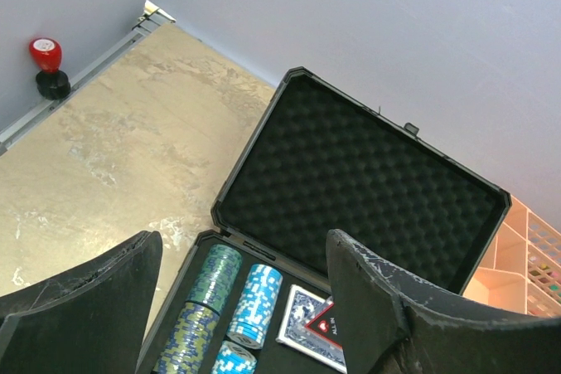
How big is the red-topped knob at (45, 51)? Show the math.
Real size ≈ 4.2 cm
Edges: (45, 37), (45, 71)
Size in the image = 71 − 37 = 34 px
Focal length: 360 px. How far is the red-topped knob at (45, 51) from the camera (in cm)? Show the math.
Depth = focal length × real size ÷ size in the image = 360 × 4.2 ÷ 34 = 44.5 cm
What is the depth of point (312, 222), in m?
0.443
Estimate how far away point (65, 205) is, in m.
0.408
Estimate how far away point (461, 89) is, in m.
0.561
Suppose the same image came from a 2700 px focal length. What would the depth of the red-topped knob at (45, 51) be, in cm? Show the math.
Depth = focal length × real size ÷ size in the image = 2700 × 4.2 ÷ 34 = 333.5 cm
